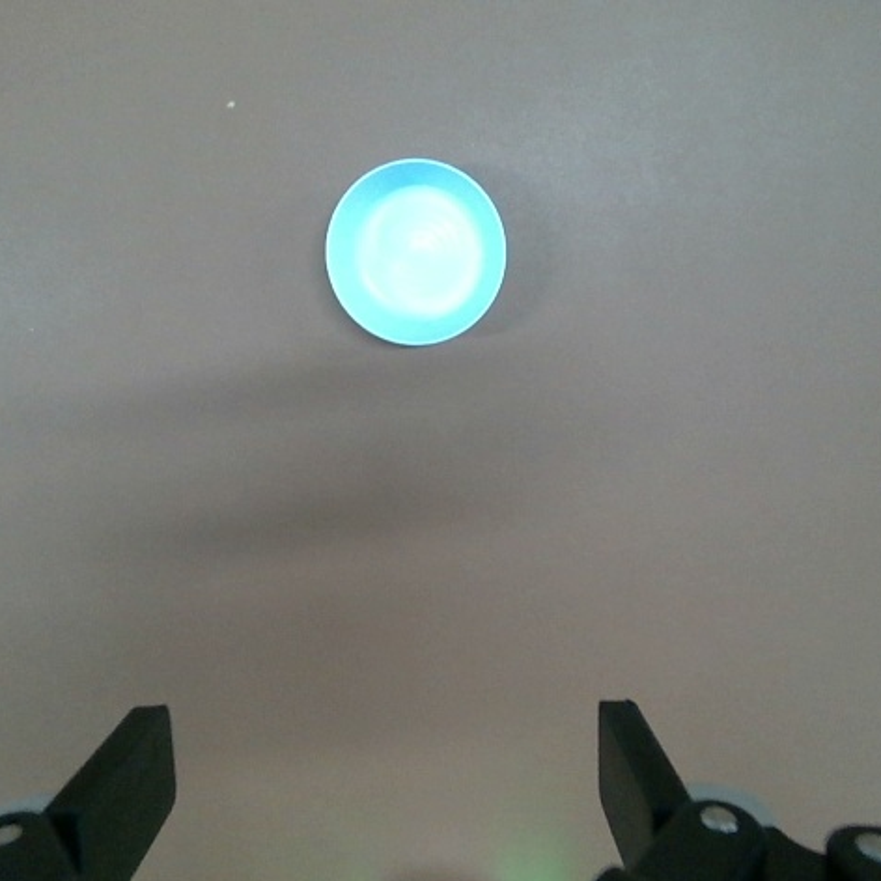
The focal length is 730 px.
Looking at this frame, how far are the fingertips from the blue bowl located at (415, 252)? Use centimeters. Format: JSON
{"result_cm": 40.3}
